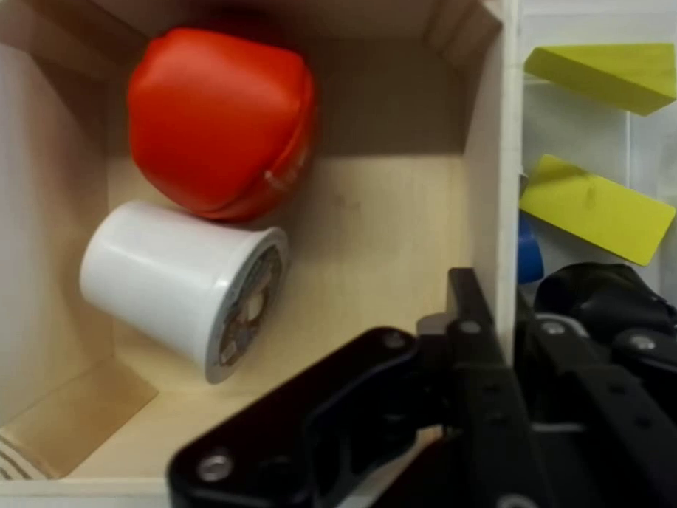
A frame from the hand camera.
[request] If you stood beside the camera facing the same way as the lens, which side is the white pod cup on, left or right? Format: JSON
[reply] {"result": "left"}
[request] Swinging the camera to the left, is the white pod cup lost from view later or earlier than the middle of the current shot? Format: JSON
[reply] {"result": "later"}
